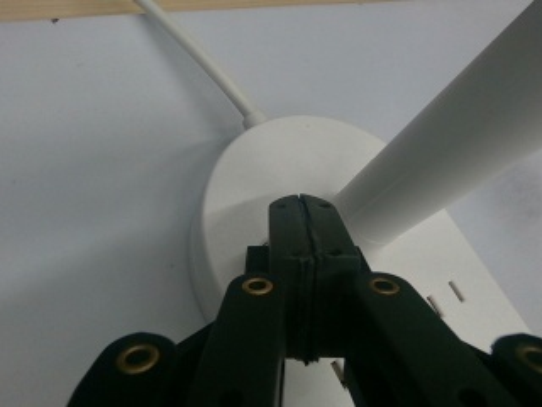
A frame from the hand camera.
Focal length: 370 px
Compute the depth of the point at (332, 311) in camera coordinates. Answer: 78 mm from the camera.
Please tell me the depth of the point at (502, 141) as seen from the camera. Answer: Somewhere near 71 mm.
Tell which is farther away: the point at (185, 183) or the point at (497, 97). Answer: I think the point at (185, 183).
